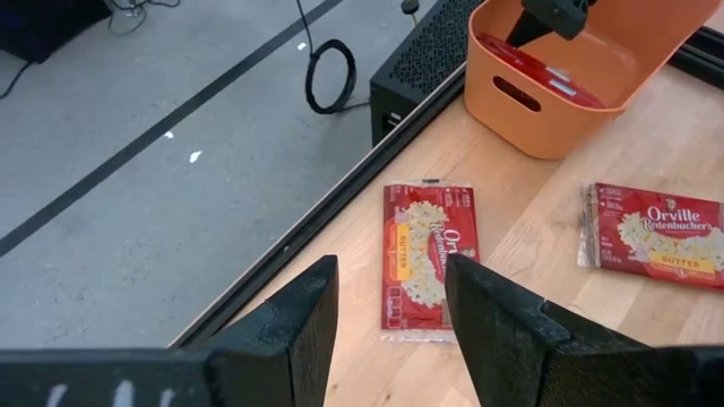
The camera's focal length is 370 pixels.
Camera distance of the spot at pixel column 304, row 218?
41 centimeters.

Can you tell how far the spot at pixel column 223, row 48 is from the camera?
172 centimeters.

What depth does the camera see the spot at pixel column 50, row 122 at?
158 centimeters.

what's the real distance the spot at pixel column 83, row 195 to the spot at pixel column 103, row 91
53 centimeters.

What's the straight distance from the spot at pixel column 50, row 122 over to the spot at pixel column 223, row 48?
81 centimeters.

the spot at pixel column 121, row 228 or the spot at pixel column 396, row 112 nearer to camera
The spot at pixel column 396, row 112.

